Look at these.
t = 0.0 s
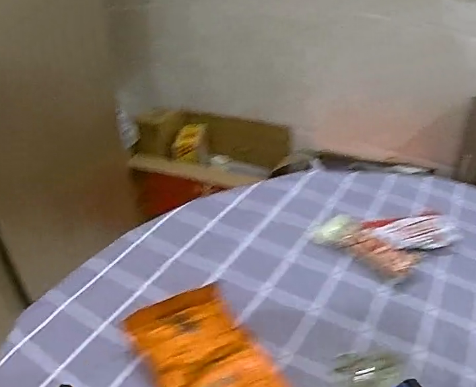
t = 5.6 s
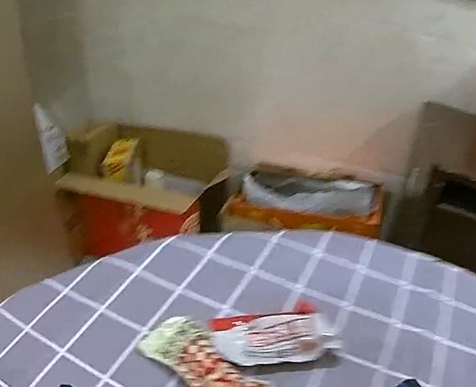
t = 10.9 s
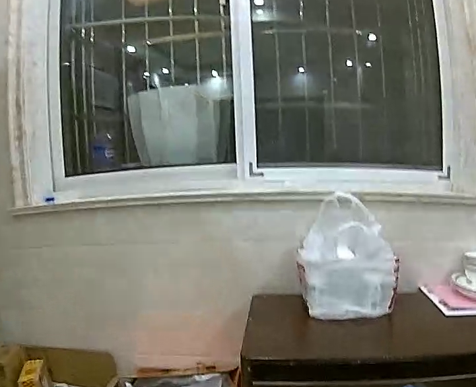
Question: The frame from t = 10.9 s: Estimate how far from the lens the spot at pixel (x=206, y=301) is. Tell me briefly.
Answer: Maybe 49.3 inches.

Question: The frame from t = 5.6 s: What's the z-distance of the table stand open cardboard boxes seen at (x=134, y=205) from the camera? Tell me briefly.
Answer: Estimated at 42.0 inches.

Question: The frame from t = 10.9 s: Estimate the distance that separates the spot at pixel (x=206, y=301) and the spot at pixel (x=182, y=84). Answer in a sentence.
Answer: I get 28.8 inches.

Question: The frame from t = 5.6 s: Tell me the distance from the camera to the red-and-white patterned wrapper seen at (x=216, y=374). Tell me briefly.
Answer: Depth: 7.4 inches.

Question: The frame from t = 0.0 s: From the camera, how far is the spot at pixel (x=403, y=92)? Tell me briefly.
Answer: 41.3 inches.

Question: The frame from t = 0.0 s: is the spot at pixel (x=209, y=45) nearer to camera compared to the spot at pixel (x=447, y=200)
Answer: No.

